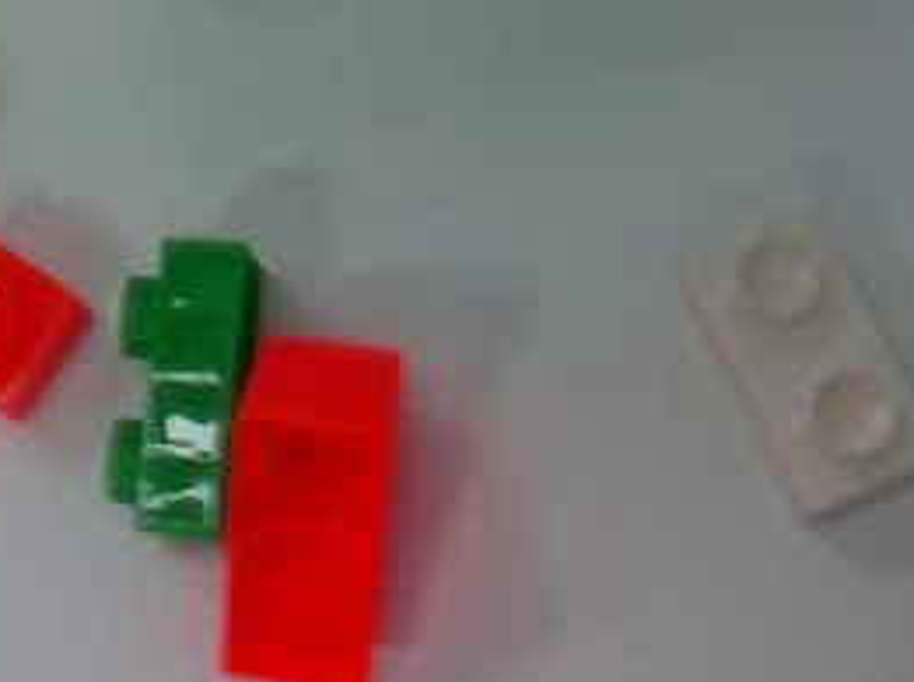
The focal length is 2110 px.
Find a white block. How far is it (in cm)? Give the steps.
Pixel: (772, 292)
Edge pixels: (739, 226), (877, 490)
Span in the image = sqrt((877 - 739)**2 + (490 - 226)**2) = 298 px
Actual span ~ 3.1 cm
Distance = focal length * actual span / span in the image = 2110 * 3.1 / 298 = 21.9 cm
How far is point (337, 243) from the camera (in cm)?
24.3
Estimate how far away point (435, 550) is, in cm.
23.4
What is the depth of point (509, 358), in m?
0.238
